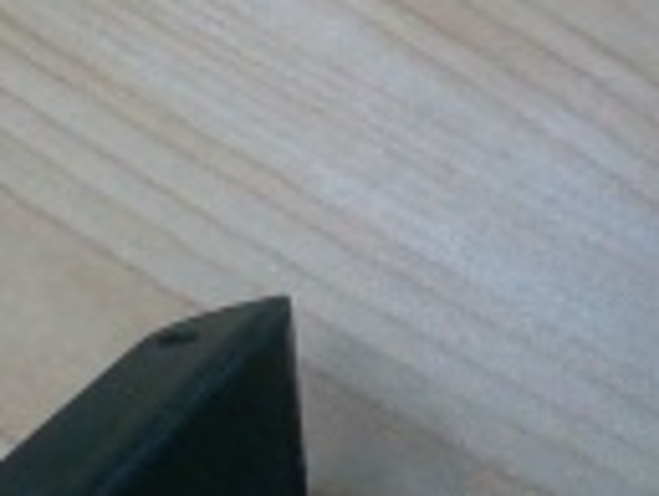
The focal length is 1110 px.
What's the depth of the spot at x=523, y=181 in this frame? I need it in meters. Just the number.
Answer: 0.119
Estimate depth: the spot at x=385, y=58. I need it in meters. Just the number.
Answer: 0.132
is the spot at x=293, y=145 nearer to camera compared to the spot at x=232, y=370
Answer: No
Find which of the spot at x=89, y=176 and the spot at x=416, y=416 lies farther from the camera.
Answer: spot at x=89, y=176
